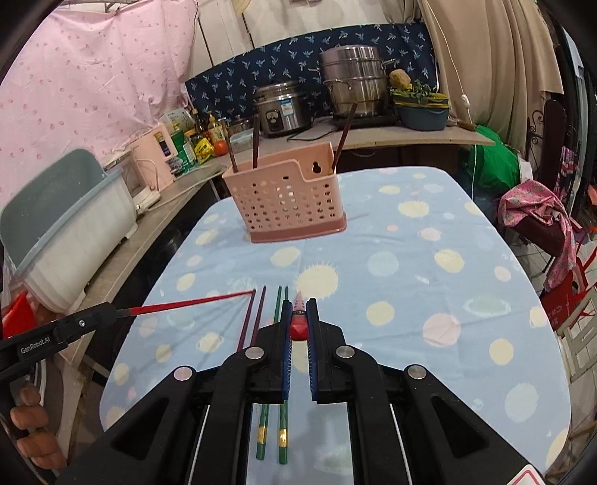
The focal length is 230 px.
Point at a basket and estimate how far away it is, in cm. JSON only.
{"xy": [284, 199], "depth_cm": 37.3}
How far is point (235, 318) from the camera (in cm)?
31.6
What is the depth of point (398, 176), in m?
0.517
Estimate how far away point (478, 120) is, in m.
0.858
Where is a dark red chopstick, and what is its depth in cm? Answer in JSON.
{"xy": [245, 324], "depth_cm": 30.5}
